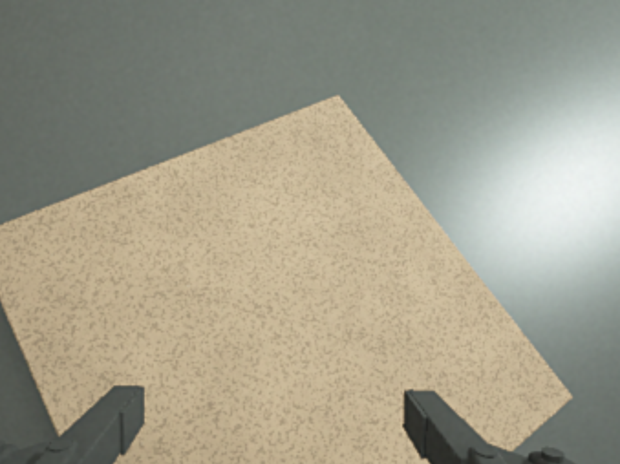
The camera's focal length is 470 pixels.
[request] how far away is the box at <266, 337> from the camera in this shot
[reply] 9.1 in
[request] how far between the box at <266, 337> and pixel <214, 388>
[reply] 1.4 in
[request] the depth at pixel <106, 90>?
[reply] 12.0 in
